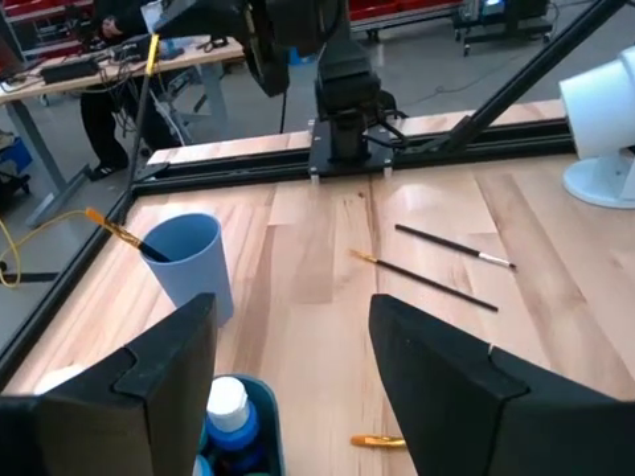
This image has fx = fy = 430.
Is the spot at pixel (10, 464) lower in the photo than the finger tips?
Yes.

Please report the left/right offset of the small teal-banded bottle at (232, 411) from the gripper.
Left 26 mm.

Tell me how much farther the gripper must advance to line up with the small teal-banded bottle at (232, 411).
~113 mm.

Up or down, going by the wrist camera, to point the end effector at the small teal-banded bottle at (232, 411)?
Down.

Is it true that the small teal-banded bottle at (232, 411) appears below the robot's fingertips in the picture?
Yes.

